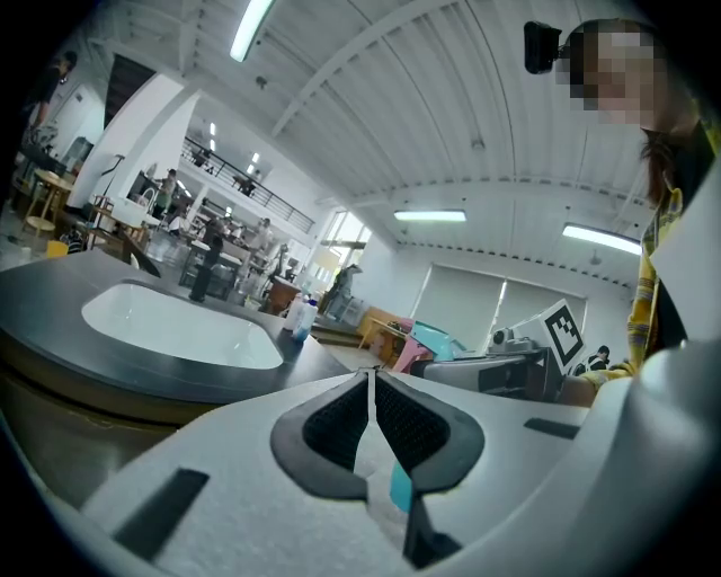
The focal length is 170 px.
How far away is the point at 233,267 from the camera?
6.802 ft

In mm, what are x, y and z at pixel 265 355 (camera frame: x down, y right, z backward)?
(167, -247, -371)

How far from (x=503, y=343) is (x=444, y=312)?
148.85 inches

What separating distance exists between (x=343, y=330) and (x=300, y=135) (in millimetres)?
3797

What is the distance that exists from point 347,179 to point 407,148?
4.596 ft

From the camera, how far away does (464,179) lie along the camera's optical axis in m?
1.816

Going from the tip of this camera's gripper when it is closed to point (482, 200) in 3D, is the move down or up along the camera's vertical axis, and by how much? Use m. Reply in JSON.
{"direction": "up", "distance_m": 1.295}

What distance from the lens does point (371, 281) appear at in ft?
15.812

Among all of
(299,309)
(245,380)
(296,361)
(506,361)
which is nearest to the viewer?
(506,361)

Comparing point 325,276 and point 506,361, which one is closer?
point 506,361

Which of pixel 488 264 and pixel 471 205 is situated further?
pixel 488 264

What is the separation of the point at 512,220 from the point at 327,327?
3825 millimetres

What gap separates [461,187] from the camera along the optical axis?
187.4cm

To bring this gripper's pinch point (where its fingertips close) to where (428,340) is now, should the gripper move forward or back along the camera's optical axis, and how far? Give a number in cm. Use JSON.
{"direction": "forward", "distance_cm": 6.0}

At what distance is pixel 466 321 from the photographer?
322.7 centimetres

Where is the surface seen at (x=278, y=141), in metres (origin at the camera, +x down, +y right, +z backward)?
(-2.275, -1.337, -1.982)

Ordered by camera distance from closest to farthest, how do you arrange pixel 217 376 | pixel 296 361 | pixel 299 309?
pixel 217 376 → pixel 296 361 → pixel 299 309

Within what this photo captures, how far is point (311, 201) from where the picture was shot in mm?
5072

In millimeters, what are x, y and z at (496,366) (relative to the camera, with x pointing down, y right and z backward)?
(67, 112, -117)

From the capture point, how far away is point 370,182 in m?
2.670

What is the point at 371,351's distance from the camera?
12.257 feet

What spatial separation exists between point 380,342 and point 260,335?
11.300 feet

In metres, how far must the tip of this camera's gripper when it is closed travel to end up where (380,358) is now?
3.683

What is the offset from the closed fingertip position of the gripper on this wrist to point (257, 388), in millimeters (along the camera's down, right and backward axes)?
(113, -187, -122)

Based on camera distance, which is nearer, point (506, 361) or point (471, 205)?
point (506, 361)

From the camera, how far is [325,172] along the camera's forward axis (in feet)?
8.791

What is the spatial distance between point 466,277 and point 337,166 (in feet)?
11.280
